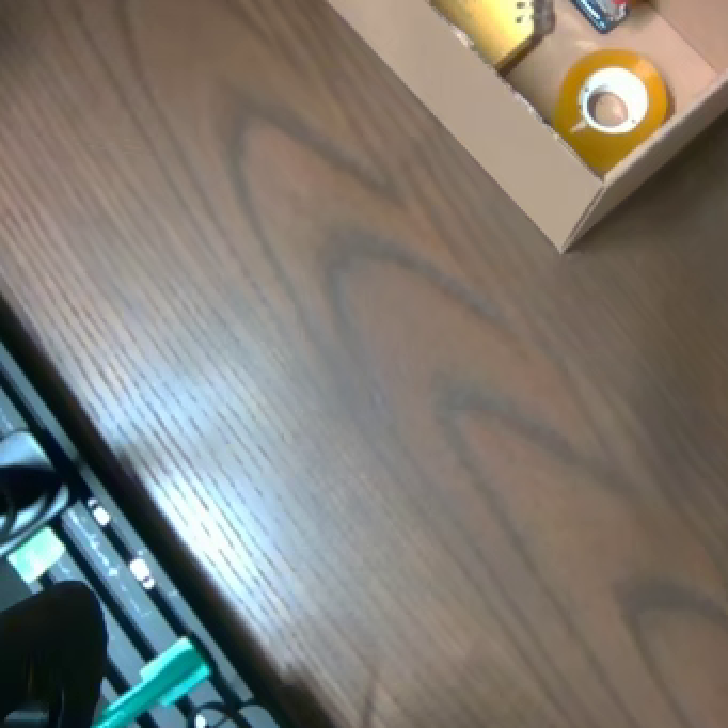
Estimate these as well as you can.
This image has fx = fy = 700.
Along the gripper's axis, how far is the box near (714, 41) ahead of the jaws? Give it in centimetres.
34.1 cm

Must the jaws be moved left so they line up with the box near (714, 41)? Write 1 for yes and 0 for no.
0

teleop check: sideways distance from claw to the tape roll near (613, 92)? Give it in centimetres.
9.6 cm right

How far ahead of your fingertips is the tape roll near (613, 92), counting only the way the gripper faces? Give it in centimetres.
31.8 cm

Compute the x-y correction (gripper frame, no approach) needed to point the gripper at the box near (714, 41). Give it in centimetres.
15.3 cm right, then 8.4 cm up

